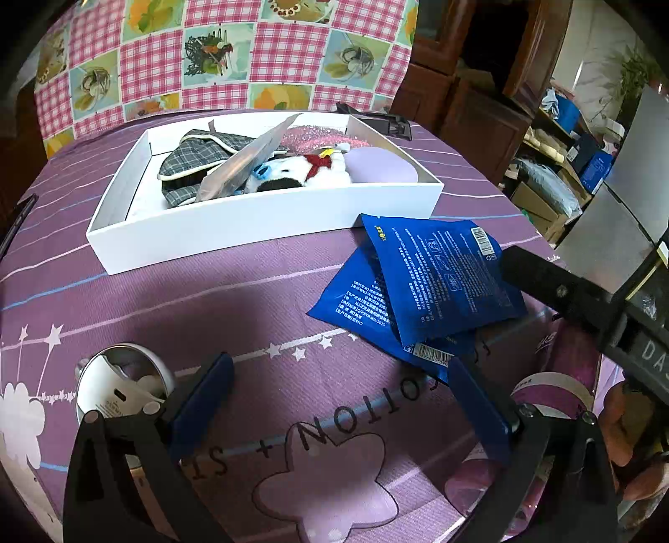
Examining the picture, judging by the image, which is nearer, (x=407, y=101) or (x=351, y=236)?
(x=351, y=236)

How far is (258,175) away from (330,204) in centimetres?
5.5

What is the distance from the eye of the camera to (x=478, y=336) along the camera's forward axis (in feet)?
0.496

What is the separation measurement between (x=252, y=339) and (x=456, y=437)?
0.120 metres

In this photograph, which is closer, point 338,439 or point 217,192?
point 338,439

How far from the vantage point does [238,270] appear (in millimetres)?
149

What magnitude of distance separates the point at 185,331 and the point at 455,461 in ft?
0.517

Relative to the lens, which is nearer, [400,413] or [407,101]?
[400,413]

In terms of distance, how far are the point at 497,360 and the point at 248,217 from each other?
18.5 centimetres

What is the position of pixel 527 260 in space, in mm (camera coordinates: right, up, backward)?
(89, 10, -98)

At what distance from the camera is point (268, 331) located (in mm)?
129

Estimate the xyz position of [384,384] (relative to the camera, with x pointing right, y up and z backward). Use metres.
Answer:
(0.023, -0.053, -0.122)

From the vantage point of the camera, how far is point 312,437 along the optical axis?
0.325ft

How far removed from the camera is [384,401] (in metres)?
0.116

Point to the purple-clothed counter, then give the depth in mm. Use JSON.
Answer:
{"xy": [250, 301], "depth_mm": 137}

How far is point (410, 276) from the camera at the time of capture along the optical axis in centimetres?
15.6

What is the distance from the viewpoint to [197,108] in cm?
33.4

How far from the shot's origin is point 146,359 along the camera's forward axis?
9.7 centimetres
